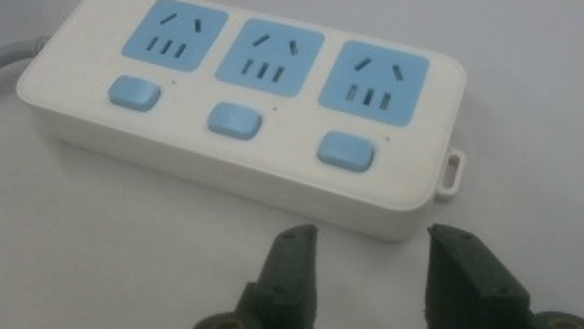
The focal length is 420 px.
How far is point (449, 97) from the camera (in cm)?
15.2
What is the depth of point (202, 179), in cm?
16.6
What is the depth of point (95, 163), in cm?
18.1
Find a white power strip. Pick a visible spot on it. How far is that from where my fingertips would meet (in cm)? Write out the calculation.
Where the fingertips would meet: at (369, 254), depth ≈ 11.2 cm
White power strip: at (294, 113), depth ≈ 15.1 cm
Ahead = object depth − fingertip depth = 15.1 − 11.2 = 3.9 cm
Right of the fingertips ≈ -2.4 cm
Down from the fingertips ≈ -4.9 cm
Straight-line distance = √(ahead² + right² + down²) = √(3.9² + (-2.4)² + (-4.9)²) = 6.7 cm
